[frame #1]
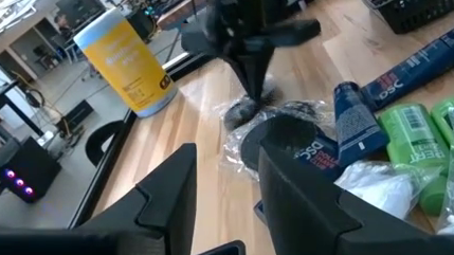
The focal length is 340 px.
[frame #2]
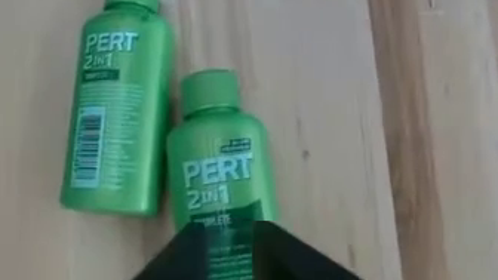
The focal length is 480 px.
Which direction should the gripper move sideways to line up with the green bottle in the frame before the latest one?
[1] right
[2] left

1

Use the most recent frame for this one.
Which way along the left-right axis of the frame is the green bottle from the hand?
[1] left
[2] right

1

